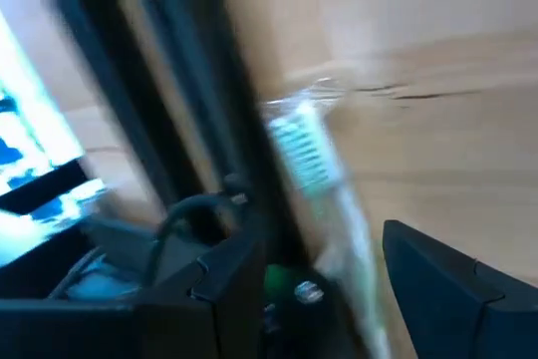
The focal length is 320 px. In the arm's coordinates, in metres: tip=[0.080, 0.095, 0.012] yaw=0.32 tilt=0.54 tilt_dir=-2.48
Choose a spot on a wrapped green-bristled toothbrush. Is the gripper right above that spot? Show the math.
Wrapped green-bristled toothbrush: at (306, 150)
Spot straight below the gripper: (352, 199)
Error right in the picture ≈ -0.021 m
Error up in the picture ≈ 0.017 m
Picture right, in the arm's axes = (cos(yaw), sin(yaw)) = (cos(0.32), sin(0.32)) = (0.949, 0.315)
Picture up, in the arm's axes = (-sin(yaw), cos(yaw)) = (-0.315, 0.949)
Move = error right × picture right + error up × picture up = -0.021 × (0.949, 0.315) + 0.017 × (-0.315, 0.949) = (-0.025, 0.010) m
New position = tip + move = (0.080, 0.095) + (-0.025, 0.010) = (0.055, 0.105) m
Length of the move = √((-0.025)² + 0.010²) = 0.027 m
Lined up (within 0.02 m)? 0.027 ≥ 0.02, so no
